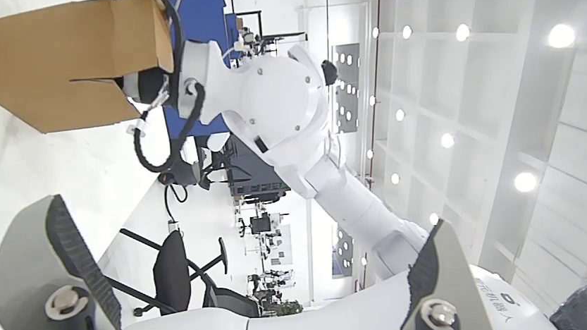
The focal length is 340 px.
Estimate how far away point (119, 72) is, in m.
0.288
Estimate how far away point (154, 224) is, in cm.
266.8
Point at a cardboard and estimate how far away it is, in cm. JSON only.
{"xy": [53, 60], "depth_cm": 28.6}
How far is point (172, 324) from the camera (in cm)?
46.9
